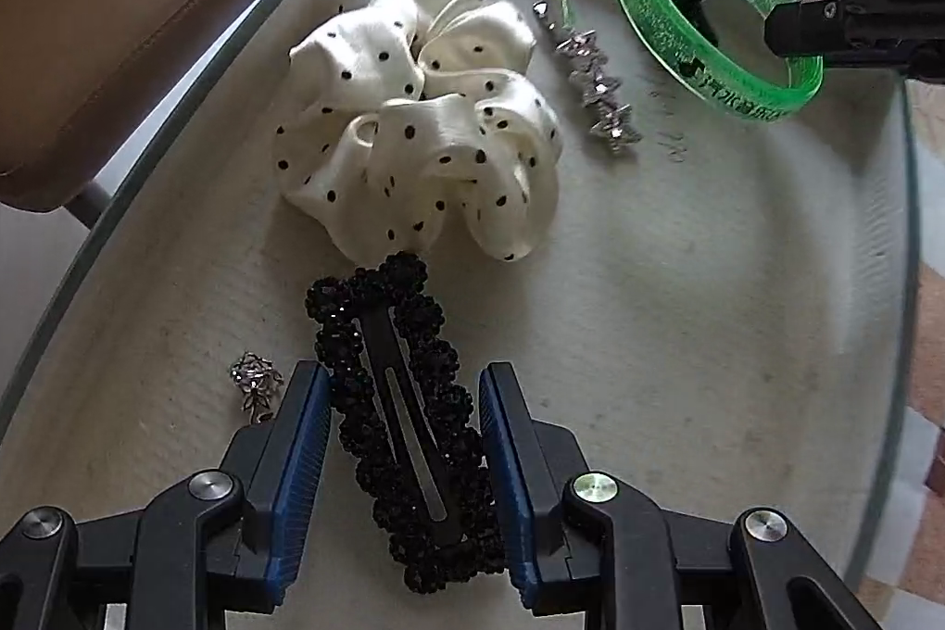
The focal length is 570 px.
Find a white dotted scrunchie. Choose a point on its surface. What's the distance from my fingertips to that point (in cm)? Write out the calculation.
Where the fingertips would meet: at (404, 381), depth: about 13.1 cm
White dotted scrunchie: at (411, 119), depth: about 12.2 cm
Ahead = object depth - fingertip depth = 12.2 - 13.1 = -0.9 cm
Right of the fingertips: about 0.2 cm
Down from the fingertips: about -5.9 cm
Straight-line distance = sqrt(ahead^2 + right^2 + down^2) = sqrt((-0.9)^2 + 0.2^2 + (-5.9)^2) = 6.0 cm
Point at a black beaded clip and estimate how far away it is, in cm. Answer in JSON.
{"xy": [401, 408], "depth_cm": 12.6}
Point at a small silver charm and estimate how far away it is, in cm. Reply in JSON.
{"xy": [258, 378], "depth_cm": 13.9}
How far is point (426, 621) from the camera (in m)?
0.120
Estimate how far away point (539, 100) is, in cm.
14.0
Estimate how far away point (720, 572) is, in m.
0.061
